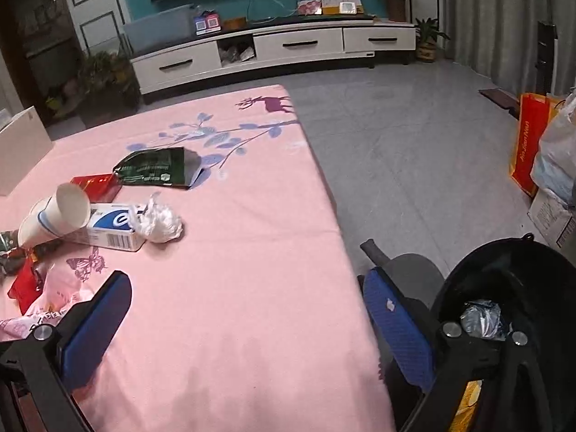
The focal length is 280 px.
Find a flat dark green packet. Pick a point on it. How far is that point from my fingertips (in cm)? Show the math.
Where the fingertips would meet: at (253, 269), depth ≈ 12.9 cm
Flat dark green packet: at (158, 167), depth ≈ 33.2 cm
Ahead = object depth - fingertip depth = 33.2 - 12.9 = 20.3 cm
Right of the fingertips ≈ -11.4 cm
Down from the fingertips ≈ -6.6 cm
Total distance = √(ahead² + right² + down²) = √(20.3² + (-11.4)² + (-6.6)²) = 24.2 cm
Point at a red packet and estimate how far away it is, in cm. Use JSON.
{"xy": [98, 185], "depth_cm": 32.9}
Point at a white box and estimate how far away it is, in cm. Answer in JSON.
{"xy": [12, 156], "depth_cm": 43.4}
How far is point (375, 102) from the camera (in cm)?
131.2
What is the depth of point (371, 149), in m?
1.012
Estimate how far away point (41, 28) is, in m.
1.974
